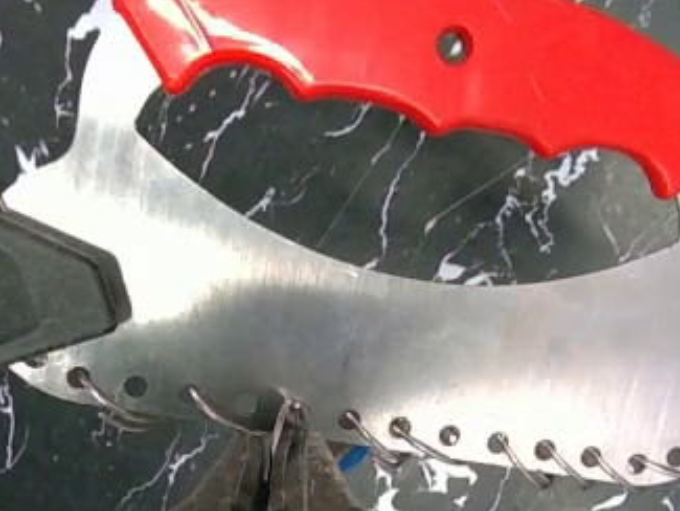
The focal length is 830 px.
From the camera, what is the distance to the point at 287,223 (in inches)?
13.28

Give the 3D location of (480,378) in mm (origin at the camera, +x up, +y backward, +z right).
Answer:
(-24, -162, 28)

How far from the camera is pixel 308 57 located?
145mm

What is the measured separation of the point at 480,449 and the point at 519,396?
0.043 feet

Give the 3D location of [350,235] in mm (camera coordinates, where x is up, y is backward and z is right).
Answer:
(7, -333, 4)

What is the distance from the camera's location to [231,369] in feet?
0.50

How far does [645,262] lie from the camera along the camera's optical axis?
165 millimetres

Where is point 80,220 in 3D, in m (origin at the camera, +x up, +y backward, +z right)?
(0.006, -0.146, -0.046)

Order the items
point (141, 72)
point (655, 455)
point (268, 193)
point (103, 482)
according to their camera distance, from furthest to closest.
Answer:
point (103, 482) > point (268, 193) > point (655, 455) > point (141, 72)

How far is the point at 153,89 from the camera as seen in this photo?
146mm

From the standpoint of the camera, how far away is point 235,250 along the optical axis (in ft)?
0.49

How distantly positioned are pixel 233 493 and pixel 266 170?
23.8 cm

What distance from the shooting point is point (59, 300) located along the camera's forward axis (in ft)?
0.44

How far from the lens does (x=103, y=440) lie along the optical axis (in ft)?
1.21

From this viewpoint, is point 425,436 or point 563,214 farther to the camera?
point 563,214

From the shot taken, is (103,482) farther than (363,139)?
Yes

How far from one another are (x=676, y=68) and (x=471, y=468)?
0.22 meters

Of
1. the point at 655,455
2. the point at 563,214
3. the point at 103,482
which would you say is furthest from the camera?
the point at 103,482

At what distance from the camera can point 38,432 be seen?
14.70 inches

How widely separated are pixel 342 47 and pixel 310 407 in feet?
0.21

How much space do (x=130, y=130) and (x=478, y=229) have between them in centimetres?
19.8

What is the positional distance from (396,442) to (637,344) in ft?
0.17
